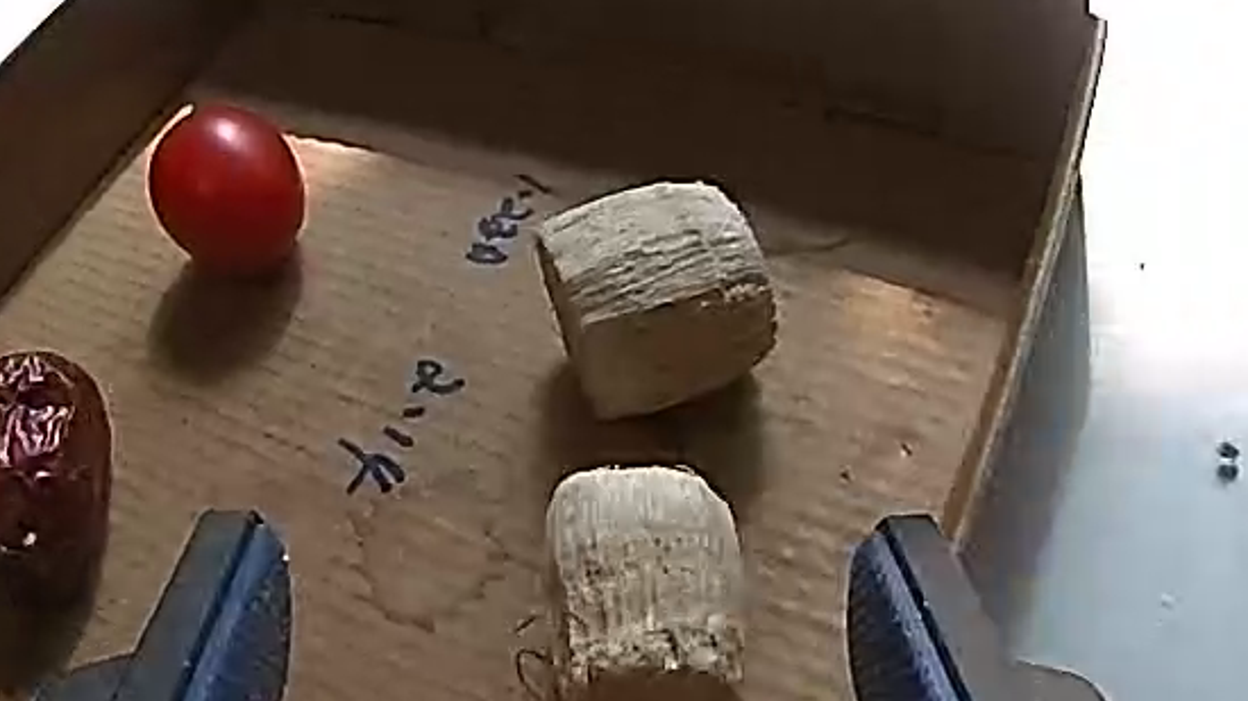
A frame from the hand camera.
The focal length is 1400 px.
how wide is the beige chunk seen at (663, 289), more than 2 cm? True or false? true
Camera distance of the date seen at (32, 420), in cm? around 21.9 cm
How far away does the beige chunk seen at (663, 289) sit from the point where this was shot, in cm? around 20.4 cm
